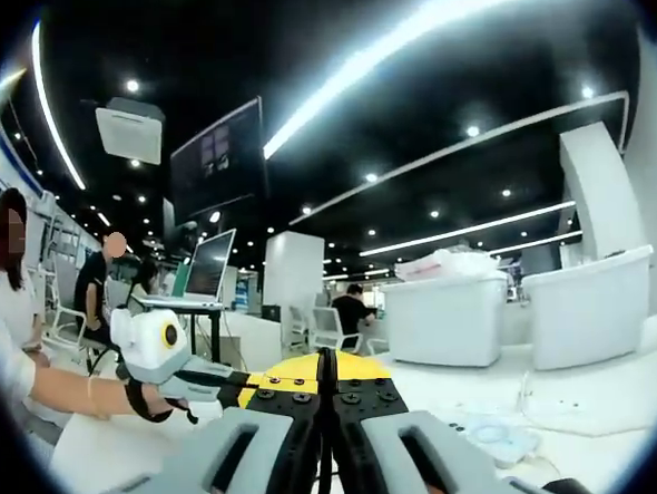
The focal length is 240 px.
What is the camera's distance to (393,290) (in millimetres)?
768

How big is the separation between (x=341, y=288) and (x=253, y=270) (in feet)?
7.430

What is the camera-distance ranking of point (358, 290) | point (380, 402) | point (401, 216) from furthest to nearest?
point (401, 216) > point (358, 290) > point (380, 402)

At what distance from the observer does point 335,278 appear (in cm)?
573.7

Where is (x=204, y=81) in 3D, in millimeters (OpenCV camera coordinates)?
(-1305, -1689, 1739)

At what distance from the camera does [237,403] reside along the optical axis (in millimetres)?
171

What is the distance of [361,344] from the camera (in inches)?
108.15

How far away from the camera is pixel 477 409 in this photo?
0.278 meters

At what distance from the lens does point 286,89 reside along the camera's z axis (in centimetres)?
199.5

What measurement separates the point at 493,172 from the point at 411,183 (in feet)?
4.863

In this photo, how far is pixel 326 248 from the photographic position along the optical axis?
5.993m

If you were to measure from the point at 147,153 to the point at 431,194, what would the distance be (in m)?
4.536

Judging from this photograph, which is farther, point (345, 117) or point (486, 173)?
point (486, 173)

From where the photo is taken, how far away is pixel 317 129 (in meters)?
2.741

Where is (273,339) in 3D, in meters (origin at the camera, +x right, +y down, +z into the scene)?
(-0.523, 0.875, 2.068)

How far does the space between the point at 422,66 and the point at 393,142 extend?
1221 millimetres

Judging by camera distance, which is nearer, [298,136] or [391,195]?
[298,136]
